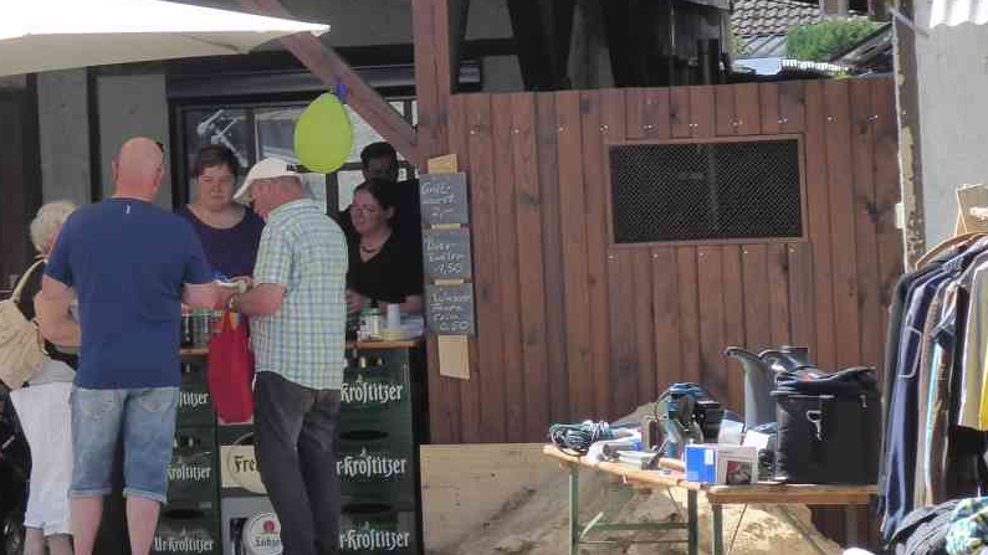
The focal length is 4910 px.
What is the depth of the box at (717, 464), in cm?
1450.0
